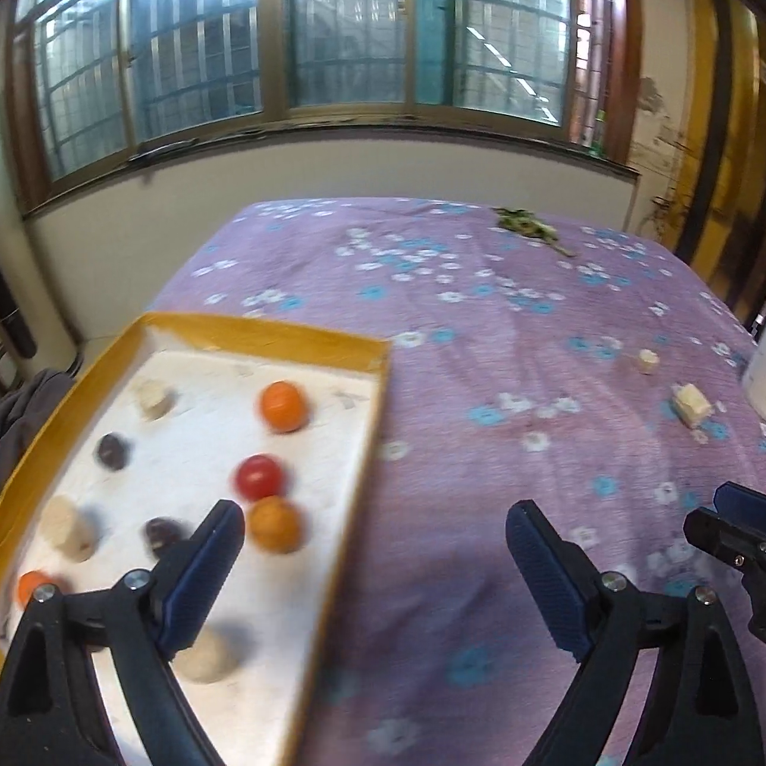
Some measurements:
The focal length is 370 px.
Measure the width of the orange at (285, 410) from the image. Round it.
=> 3 cm
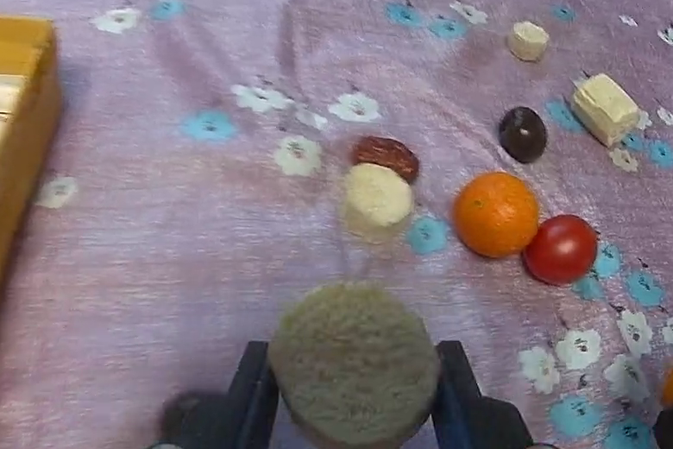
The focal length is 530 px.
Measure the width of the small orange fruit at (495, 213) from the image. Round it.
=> 3 cm
